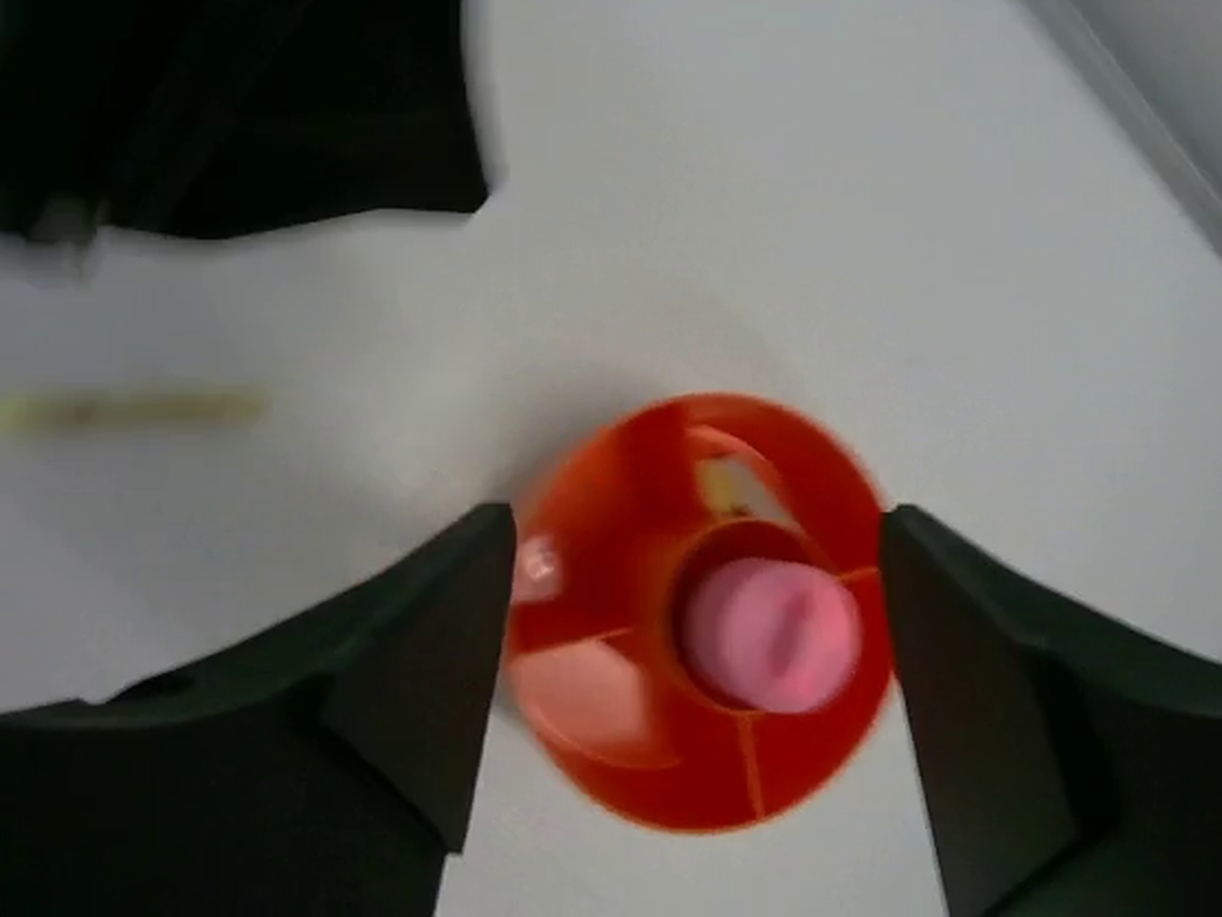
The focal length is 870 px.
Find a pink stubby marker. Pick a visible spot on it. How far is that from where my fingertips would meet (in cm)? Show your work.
Where the fingertips would meet: pixel (694, 526), depth ≈ 14.9 cm
Pink stubby marker: pixel (770, 632), depth ≈ 23.8 cm
Ahead = object depth - fingertip depth = 23.8 - 14.9 = 8.9 cm
Right of the fingertips ≈ 1.9 cm
Down from the fingertips ≈ 4.2 cm
Distance = √(ahead² + right² + down²) = √(8.9² + 1.9² + 4.2²) = 10.0 cm
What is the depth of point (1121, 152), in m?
0.501
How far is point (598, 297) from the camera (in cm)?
38.3
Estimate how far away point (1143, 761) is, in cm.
6.1
